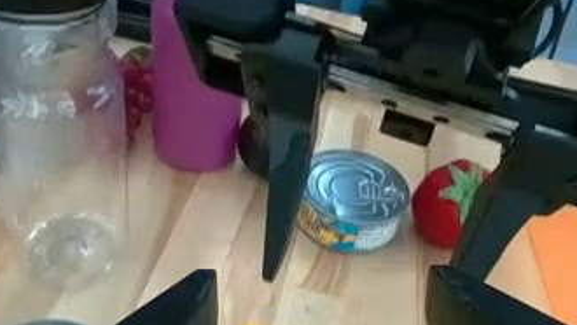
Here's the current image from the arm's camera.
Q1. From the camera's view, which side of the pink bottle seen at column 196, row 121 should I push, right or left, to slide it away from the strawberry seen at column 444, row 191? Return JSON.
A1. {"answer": "right"}

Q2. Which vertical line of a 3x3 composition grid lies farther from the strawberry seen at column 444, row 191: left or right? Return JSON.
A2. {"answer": "left"}

